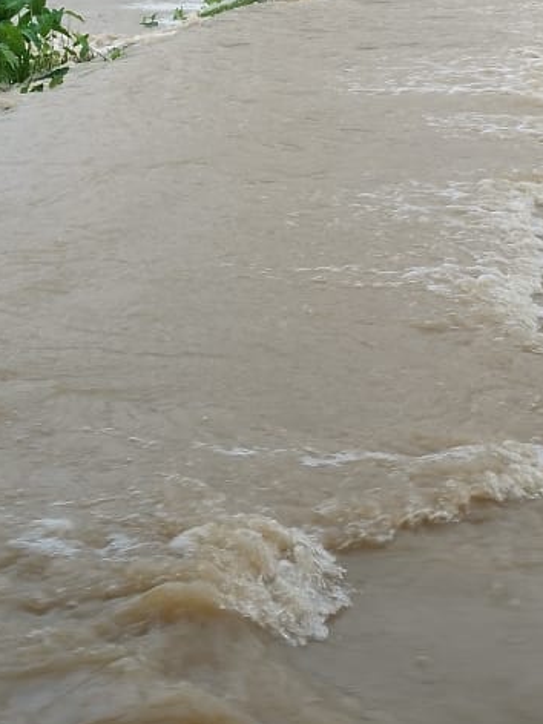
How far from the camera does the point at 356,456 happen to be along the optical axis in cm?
428

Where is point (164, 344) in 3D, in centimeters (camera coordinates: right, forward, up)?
(-38, 511, 6)

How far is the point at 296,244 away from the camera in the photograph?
20.2 feet

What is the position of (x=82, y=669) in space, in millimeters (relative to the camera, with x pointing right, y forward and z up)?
(-411, 3202, -656)

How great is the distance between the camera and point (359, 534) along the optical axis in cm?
384

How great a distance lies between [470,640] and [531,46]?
8255 millimetres

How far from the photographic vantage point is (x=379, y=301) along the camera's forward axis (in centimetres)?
543

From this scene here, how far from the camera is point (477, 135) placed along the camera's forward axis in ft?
26.1

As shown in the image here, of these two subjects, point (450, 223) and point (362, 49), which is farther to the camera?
point (362, 49)

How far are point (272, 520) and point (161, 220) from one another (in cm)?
298

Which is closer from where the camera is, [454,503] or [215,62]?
[454,503]

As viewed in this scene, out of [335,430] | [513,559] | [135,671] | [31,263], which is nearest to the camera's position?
[135,671]

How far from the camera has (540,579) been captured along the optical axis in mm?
3648

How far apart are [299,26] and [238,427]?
820 cm

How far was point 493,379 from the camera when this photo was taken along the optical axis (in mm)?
4760

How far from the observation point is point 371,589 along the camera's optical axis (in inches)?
142

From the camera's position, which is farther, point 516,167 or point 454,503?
point 516,167

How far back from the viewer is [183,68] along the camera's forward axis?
10.2 m

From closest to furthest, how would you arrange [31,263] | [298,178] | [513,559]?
[513,559] < [31,263] < [298,178]

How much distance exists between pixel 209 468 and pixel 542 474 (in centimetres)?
94

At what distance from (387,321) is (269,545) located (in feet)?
5.52

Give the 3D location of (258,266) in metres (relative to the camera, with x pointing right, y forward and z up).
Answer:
(-0.05, 5.91, 0.39)

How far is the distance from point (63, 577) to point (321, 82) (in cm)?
664
